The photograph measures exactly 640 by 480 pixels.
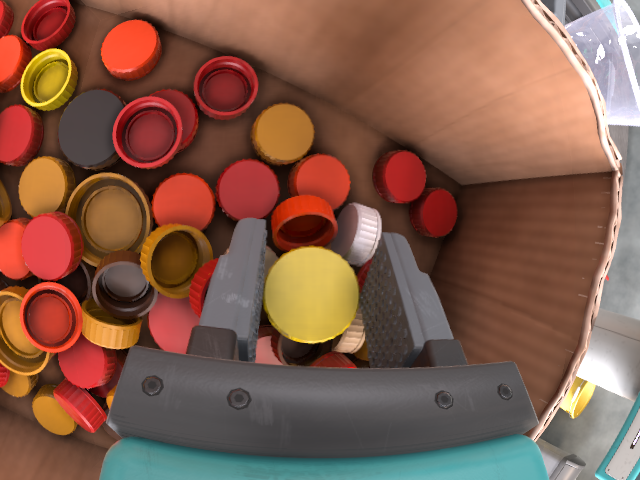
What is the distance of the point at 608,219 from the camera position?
0.327ft

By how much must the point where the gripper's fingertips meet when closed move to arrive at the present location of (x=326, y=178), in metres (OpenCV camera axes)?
(0.004, -0.039, 0.027)

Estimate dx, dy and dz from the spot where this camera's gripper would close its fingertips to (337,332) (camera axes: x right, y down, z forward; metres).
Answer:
(0.008, 0.030, 0.004)

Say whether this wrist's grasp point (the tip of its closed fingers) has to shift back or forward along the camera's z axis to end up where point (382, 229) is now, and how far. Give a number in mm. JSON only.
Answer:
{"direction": "forward", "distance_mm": 55}

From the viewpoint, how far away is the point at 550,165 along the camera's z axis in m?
0.130

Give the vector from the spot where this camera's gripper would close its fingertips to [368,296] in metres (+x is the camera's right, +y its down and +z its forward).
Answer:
(0.020, 0.013, -0.003)

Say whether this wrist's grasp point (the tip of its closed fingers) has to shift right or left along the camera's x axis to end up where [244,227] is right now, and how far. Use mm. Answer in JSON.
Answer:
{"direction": "left", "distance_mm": 25}

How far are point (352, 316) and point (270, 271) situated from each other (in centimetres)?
4.0

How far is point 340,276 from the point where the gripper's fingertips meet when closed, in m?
0.016

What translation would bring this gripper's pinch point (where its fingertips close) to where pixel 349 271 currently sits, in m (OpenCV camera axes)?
(0.014, 0.005, 0.012)

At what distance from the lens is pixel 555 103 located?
0.098m

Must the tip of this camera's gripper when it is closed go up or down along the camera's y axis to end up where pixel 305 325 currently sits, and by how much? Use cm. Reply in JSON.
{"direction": "down", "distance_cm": 2.7}

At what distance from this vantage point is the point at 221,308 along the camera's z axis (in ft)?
0.265

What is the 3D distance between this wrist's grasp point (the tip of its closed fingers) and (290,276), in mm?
15

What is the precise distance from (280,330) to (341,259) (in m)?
0.041

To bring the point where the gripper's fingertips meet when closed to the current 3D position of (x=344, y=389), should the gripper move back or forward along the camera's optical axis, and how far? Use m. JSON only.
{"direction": "back", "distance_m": 0.069}

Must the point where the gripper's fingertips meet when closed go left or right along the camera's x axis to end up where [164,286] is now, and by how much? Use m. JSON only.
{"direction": "left", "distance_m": 0.067}

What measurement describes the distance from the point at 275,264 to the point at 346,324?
0.131 ft

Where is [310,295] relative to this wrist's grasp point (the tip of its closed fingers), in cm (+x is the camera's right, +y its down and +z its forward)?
(-0.3, 1.4, 0.7)

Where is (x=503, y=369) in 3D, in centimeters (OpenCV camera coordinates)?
(4.7, 3.3, 6.9)
